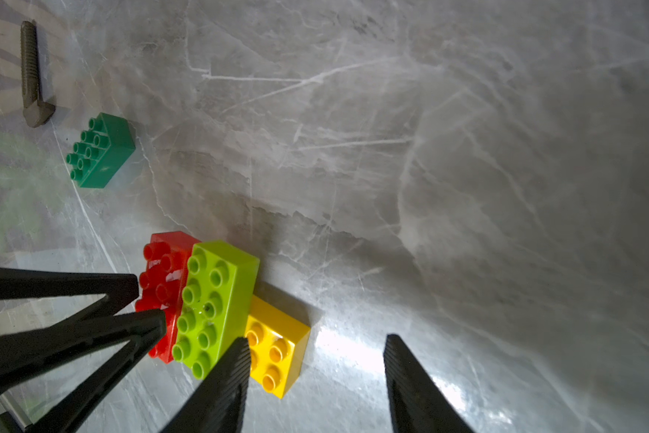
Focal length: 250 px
Looking at the image, are the gripper's fingertips to the left or to the right of the lime green brick seen at 216,294? -> right
Should the gripper move to the right or to the left in order to pull away from the yellow brick seen at 276,333? -> right
